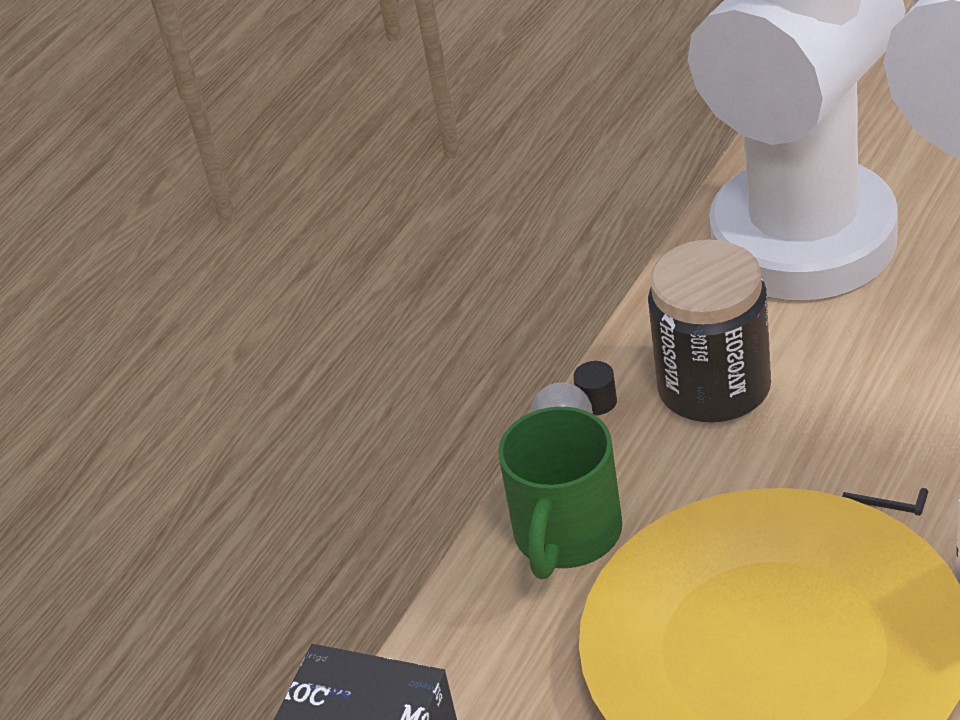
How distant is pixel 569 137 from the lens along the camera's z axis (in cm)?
314.8

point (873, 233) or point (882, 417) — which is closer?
point (882, 417)

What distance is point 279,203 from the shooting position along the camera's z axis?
3.126 meters

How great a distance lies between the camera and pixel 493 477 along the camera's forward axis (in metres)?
2.611

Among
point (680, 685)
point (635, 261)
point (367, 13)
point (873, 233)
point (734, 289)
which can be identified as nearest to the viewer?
point (680, 685)

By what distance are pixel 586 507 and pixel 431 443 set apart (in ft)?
4.774

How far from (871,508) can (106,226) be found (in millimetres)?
2116

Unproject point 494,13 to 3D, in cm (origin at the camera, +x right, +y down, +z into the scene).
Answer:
(2.6, -61.7, 345.0)

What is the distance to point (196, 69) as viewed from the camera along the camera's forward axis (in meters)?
3.451

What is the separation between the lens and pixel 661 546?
4.076 ft

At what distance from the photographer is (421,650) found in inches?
48.29

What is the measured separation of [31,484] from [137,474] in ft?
0.503

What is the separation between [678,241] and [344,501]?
1.213 metres

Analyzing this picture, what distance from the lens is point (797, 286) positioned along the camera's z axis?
55.24 inches

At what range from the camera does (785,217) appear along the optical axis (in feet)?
4.589

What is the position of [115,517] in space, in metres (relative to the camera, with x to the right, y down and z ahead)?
(-0.499, 0.216, 2.655)

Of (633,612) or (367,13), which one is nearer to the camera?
(633,612)

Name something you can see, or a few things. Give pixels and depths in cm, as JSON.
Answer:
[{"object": "cap", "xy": [597, 385], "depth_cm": 134.3}, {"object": "jar", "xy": [710, 331], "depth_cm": 127.5}]
